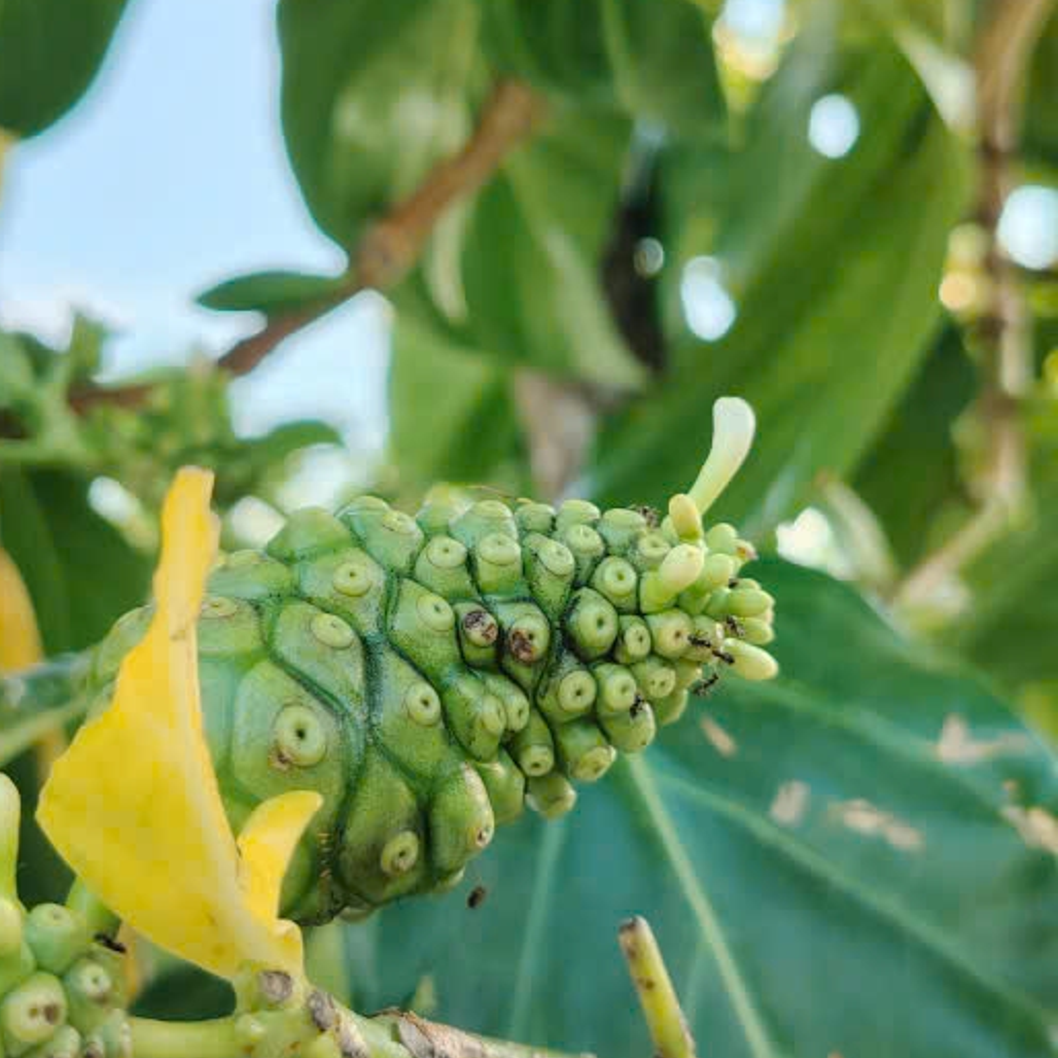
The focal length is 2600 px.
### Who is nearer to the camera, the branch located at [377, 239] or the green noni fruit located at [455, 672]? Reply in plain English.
That's the green noni fruit.

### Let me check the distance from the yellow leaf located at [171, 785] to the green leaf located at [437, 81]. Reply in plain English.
Somewhere around 31.9 centimeters.

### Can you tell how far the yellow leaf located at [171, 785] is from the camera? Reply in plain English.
Close to 23.3 centimeters.

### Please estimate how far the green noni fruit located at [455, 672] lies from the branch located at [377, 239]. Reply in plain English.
Around 23.7 centimeters, point to point.

